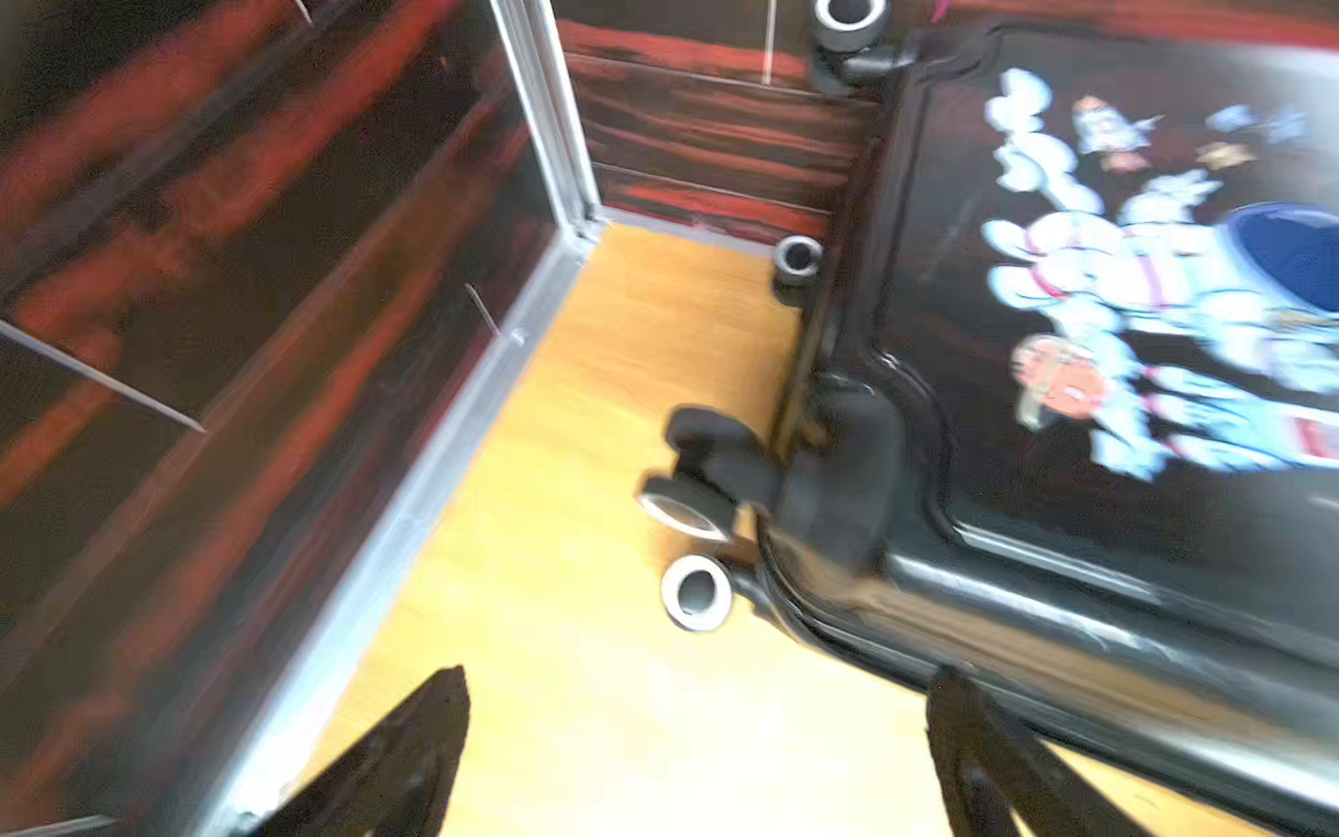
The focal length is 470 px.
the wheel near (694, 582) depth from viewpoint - 37.1cm.
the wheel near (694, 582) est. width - 5.7cm.
